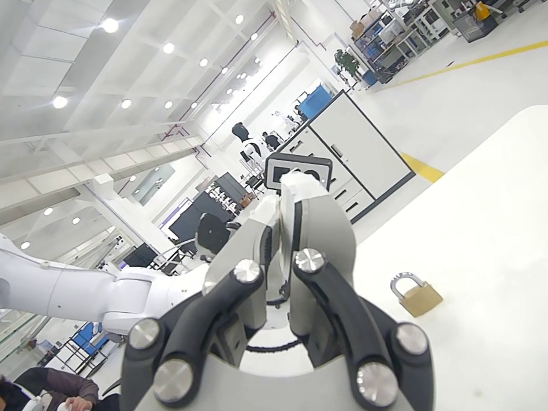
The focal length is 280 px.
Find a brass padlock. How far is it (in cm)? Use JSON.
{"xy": [420, 299], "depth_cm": 33.9}
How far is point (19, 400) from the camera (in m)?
1.01
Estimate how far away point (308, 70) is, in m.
5.47
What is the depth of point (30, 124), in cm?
325.7
